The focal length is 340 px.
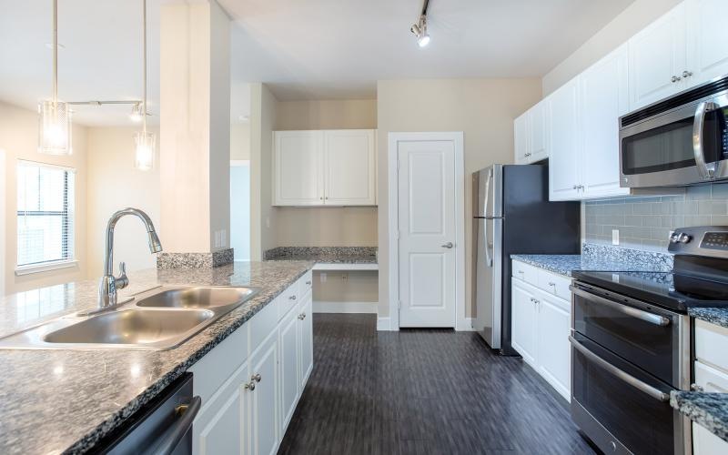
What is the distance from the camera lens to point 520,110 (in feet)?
12.1

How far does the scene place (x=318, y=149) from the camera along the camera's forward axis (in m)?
4.12

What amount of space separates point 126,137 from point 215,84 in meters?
4.27

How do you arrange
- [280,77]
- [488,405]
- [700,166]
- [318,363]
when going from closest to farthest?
1. [700,166]
2. [488,405]
3. [318,363]
4. [280,77]

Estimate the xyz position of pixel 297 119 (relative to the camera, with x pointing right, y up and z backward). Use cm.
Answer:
(-87, 141, -441)

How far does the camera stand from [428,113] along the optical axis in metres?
3.71

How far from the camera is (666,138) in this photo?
169 cm

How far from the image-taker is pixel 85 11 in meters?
2.43

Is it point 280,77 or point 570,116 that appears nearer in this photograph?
point 570,116

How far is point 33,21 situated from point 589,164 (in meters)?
4.24

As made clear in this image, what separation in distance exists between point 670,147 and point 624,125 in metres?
0.33

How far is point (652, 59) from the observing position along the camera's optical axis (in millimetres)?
1850

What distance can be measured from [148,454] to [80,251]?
20.3 ft

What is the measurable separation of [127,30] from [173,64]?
86cm

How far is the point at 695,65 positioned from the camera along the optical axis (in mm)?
1606

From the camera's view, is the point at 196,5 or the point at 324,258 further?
the point at 324,258

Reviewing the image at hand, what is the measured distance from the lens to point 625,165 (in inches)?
76.8

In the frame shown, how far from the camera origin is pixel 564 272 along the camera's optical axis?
6.94 feet

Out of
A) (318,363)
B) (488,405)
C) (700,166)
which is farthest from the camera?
(318,363)

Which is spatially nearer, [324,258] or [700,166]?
[700,166]

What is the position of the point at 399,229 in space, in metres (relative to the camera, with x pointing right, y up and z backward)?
(0.39, -0.02, -3.70)

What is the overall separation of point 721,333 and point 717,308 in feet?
0.42

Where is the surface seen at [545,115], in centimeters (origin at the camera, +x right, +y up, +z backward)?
(157, 97, -292)
